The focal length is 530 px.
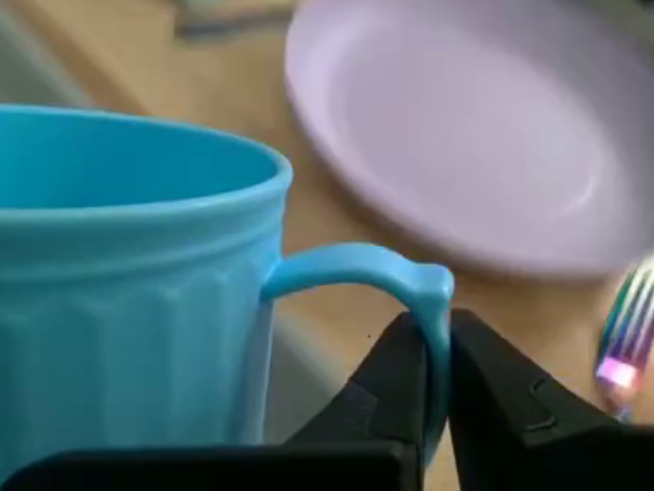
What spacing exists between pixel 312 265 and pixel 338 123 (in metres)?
0.219

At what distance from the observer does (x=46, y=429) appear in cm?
7.3

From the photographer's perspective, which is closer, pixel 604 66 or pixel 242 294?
pixel 242 294

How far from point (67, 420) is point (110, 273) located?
0.022 metres

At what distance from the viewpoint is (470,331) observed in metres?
0.090

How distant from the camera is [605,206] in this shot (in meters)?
0.294

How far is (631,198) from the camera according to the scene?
29.2cm

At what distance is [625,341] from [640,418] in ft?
0.119

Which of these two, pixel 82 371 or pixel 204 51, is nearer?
pixel 82 371

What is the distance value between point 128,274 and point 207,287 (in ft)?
0.040

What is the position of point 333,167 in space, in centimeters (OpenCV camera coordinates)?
(0.4, -3.7, 25.1)

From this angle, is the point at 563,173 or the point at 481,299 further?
the point at 563,173

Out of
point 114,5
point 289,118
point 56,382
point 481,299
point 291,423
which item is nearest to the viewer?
point 56,382

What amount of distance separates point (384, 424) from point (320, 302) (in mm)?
179

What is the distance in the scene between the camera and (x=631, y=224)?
10.84 inches

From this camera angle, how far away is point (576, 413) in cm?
6.1

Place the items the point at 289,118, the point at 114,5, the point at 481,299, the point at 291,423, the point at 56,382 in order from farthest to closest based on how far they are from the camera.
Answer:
the point at 114,5, the point at 289,118, the point at 481,299, the point at 291,423, the point at 56,382

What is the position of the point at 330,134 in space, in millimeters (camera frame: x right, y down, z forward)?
(2, -59, 282)

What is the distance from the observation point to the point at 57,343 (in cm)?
6.9

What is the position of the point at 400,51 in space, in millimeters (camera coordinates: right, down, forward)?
(49, -129, 349)

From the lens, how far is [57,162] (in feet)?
0.408

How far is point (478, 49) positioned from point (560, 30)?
2.35 inches

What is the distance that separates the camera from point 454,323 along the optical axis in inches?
3.69
